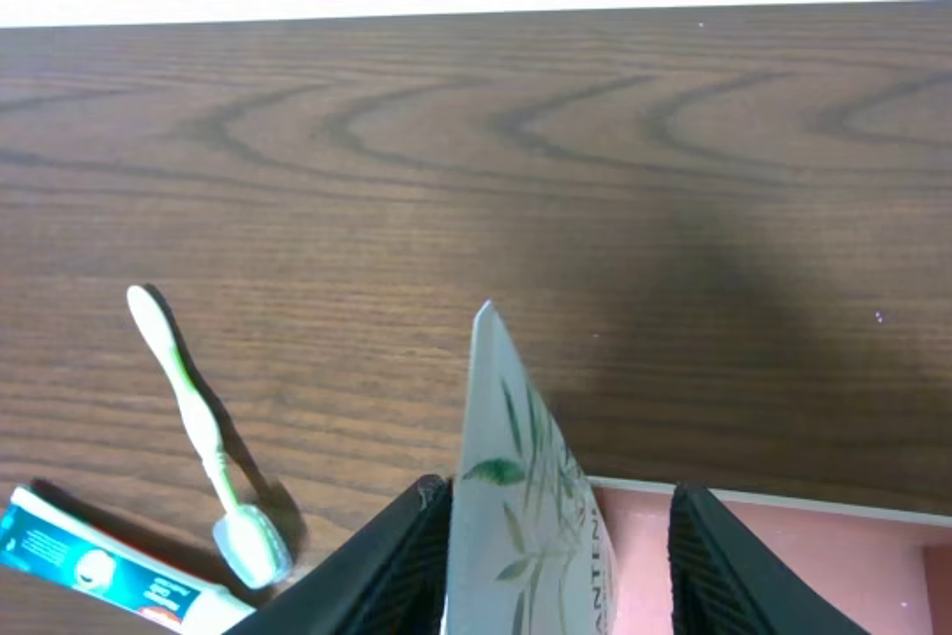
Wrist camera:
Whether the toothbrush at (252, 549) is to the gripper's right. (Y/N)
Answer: N.
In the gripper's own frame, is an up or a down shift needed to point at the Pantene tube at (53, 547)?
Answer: Move the gripper down.
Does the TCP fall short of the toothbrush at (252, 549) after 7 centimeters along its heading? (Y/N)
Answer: Y.
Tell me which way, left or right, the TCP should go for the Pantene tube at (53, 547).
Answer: For the Pantene tube at (53, 547), it's left.
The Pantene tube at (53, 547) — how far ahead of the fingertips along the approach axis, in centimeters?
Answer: The Pantene tube at (53, 547) is 11.8 centimeters ahead.
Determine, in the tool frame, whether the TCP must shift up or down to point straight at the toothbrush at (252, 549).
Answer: Move the gripper down.
